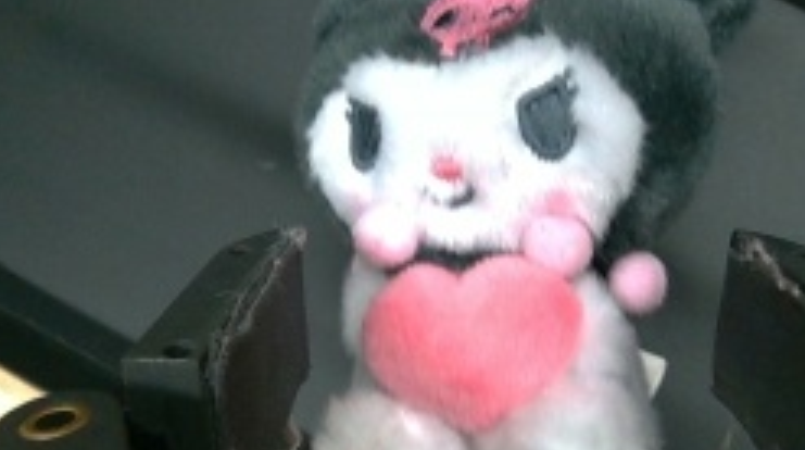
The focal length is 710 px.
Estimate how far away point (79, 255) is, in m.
0.162
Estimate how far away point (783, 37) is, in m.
0.157
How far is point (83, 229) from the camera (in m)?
0.163
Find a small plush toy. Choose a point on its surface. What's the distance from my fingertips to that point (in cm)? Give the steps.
Where the fingertips would meet: at (511, 295), depth ≈ 11.2 cm
Small plush toy: at (506, 112), depth ≈ 10.8 cm
Forward = object depth - fingertip depth = 10.8 - 11.2 = -0.4 cm
Right of the fingertips ≈ -0.1 cm
Down from the fingertips ≈ -2.8 cm
Total distance = √(forward² + right² + down²) = √((-0.4)² + (-0.1)² + (-2.8)²) = 2.8 cm
